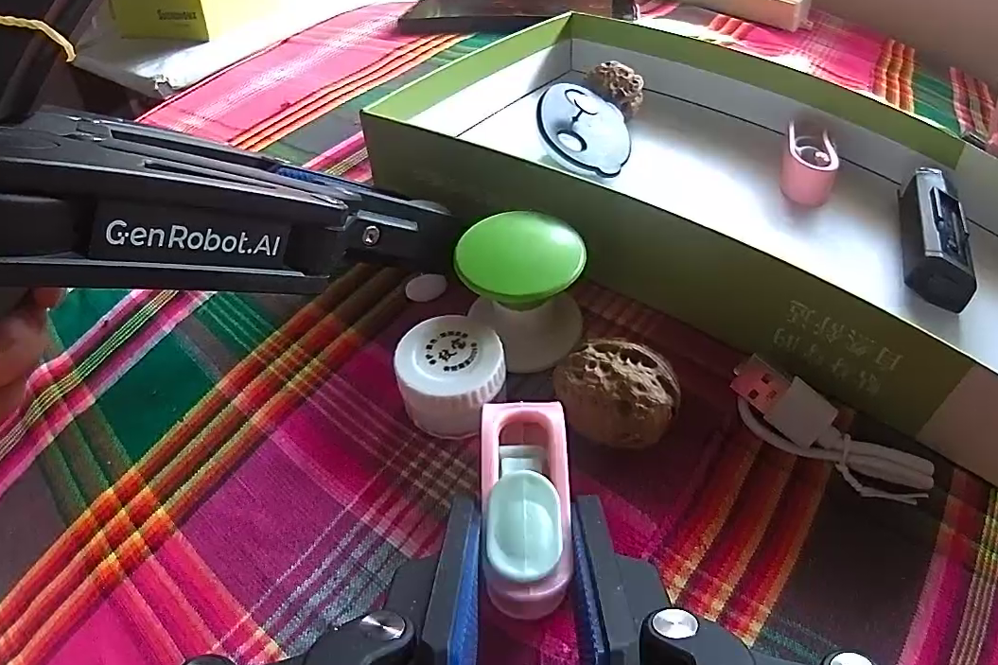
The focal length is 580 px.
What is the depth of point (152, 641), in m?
0.110
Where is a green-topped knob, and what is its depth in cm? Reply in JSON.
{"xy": [515, 259], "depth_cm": 14.2}
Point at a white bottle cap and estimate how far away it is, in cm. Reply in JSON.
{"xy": [452, 366], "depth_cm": 14.0}
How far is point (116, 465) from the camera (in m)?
0.141
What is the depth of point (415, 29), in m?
0.337
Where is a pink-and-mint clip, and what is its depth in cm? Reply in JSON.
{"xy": [525, 464], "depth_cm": 12.2}
